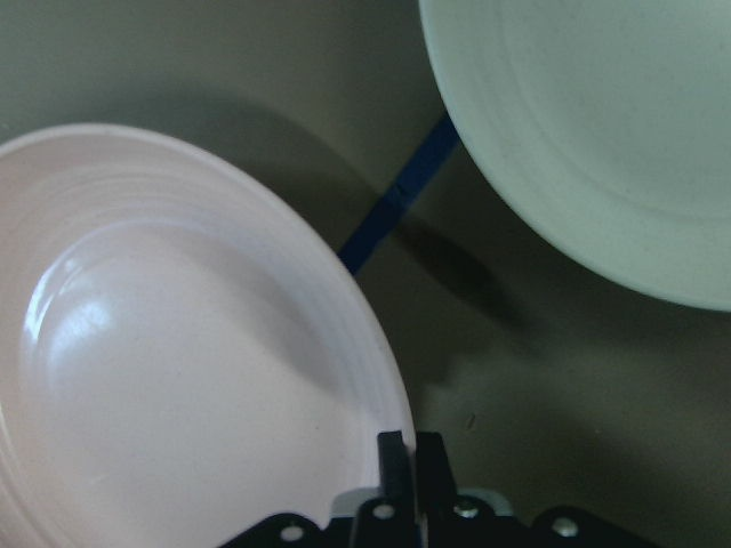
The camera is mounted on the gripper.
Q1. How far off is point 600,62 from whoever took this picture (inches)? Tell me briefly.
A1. Along the camera's viewing axis, point 600,62 is 7.0 inches out.

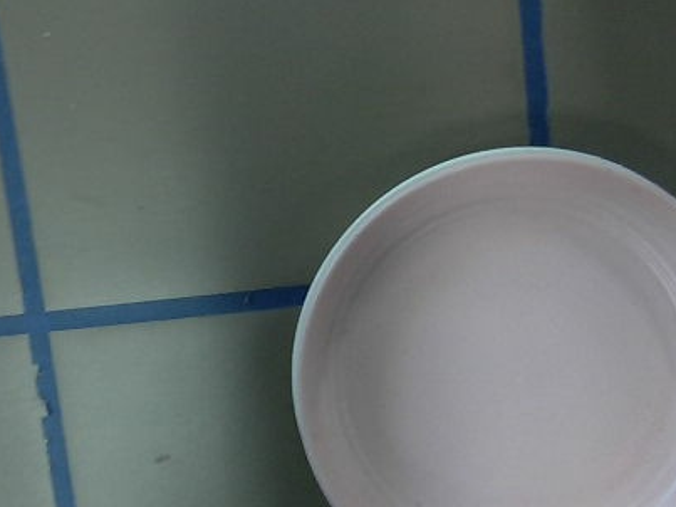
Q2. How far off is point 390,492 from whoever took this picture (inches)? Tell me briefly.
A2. Along the camera's viewing axis, point 390,492 is 15.0 inches out.

